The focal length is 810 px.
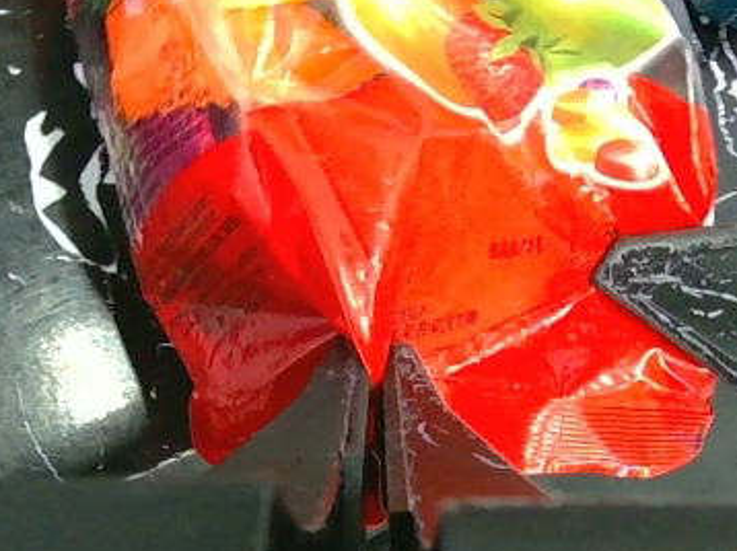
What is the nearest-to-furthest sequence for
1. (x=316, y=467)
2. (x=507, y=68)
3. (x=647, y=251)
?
(x=316, y=467) < (x=507, y=68) < (x=647, y=251)

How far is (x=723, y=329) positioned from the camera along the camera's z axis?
0.173 meters

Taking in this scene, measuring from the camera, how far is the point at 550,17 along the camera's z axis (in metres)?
0.153

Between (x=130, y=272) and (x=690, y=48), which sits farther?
(x=130, y=272)

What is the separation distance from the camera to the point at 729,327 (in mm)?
173

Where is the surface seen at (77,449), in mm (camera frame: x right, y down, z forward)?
(-62, 37, 174)

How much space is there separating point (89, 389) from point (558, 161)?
0.111 meters

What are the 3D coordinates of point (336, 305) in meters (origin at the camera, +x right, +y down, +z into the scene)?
(-0.005, 0.004, 0.121)

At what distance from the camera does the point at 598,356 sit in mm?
176

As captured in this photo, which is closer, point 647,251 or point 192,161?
point 192,161

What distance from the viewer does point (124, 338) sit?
182 mm

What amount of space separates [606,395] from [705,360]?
2.4 centimetres

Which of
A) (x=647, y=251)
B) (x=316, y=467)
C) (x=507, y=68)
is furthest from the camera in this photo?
(x=647, y=251)

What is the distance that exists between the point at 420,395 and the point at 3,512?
8.1 cm

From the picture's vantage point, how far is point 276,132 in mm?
127

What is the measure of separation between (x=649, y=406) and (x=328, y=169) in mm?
96

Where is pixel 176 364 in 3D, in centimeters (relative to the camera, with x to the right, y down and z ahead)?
(-4.4, 2.1, 18.7)

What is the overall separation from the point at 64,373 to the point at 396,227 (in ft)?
0.289

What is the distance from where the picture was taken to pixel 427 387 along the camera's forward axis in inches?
4.49

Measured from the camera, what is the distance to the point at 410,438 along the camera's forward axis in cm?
9.6

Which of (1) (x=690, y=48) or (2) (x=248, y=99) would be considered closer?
(2) (x=248, y=99)

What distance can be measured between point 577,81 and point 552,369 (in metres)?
0.061

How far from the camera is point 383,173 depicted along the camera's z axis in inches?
5.18
